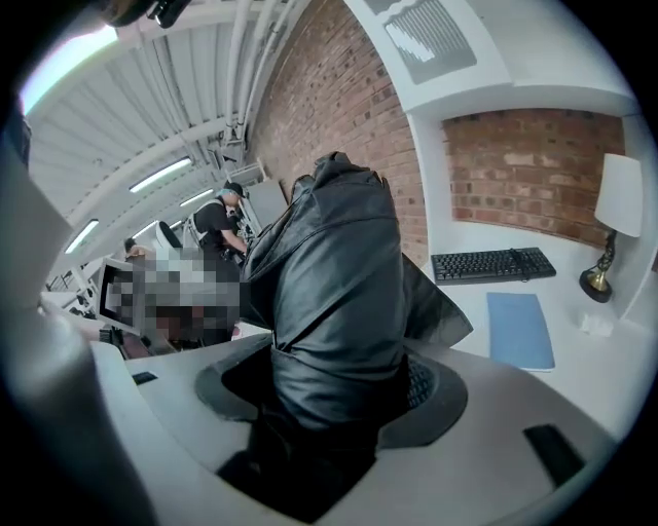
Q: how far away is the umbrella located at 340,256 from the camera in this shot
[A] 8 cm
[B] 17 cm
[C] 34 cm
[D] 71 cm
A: A
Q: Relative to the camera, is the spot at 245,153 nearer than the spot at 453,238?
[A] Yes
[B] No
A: B
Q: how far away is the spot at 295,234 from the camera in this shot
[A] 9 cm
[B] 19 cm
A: A
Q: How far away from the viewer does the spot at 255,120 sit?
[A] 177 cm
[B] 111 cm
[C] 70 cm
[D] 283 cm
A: A
